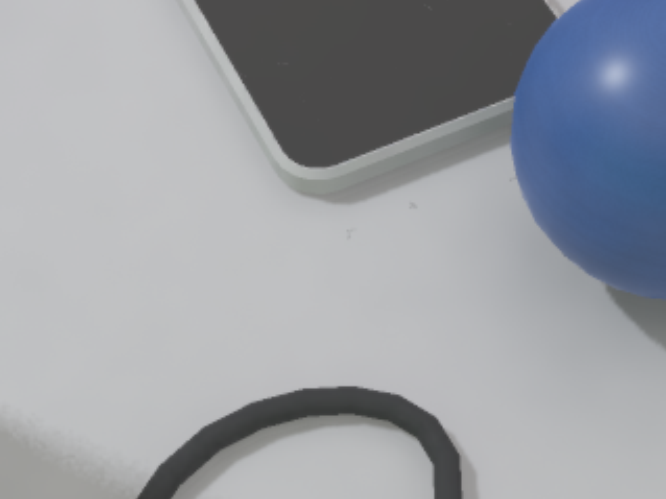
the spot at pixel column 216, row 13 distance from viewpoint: 0.476 meters
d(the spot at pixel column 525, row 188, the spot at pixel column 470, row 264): 0.032 meters
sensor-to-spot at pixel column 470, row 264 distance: 0.447 meters
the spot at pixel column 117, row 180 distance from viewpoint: 0.460 meters
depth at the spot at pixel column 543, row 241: 0.450 meters
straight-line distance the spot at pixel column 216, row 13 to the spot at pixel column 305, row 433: 0.107 meters
